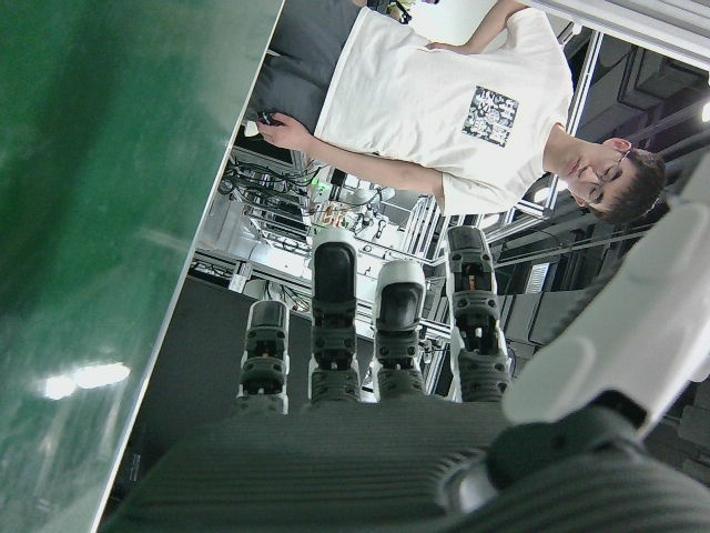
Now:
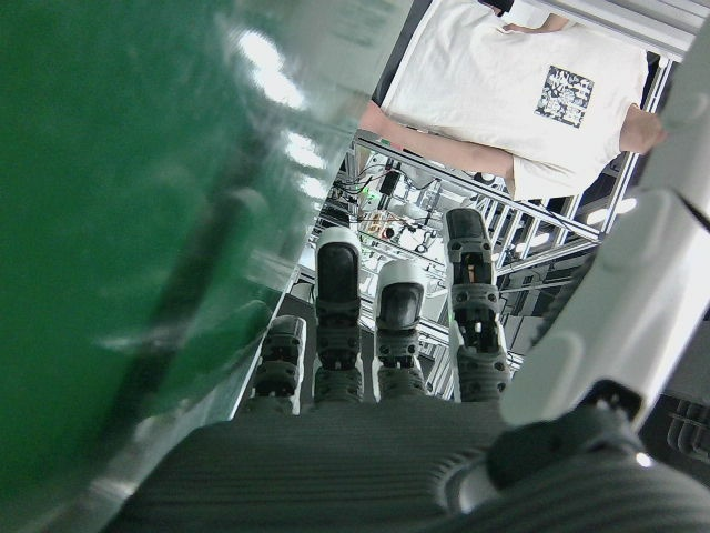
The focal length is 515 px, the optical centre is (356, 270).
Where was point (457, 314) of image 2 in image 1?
moved
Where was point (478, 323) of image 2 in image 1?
moved
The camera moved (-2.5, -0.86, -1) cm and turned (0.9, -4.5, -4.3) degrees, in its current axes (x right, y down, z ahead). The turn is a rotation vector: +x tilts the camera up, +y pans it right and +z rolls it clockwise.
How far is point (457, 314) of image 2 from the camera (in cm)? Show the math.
In image 1: it moved, so can't triangulate
Estimated depth ≈ 19.4 cm
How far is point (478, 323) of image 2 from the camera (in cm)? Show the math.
In image 1: it moved, so can't triangulate
Estimated depth ≈ 19.3 cm
